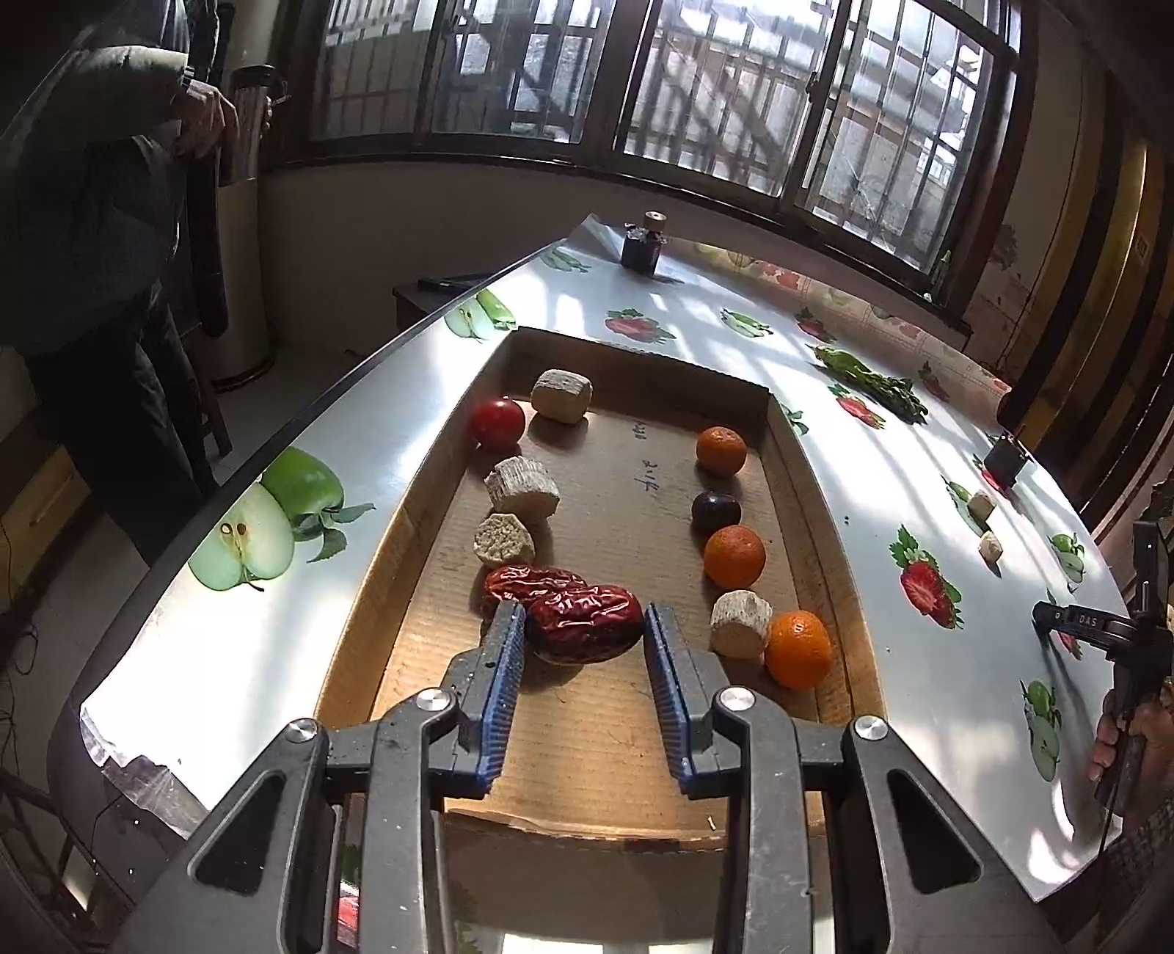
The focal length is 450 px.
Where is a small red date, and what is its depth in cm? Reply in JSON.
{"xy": [588, 624], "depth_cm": 11.1}
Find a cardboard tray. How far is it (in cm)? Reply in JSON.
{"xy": [585, 759], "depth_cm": 14.6}
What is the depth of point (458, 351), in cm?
31.8
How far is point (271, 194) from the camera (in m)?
1.146
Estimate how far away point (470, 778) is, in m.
0.062
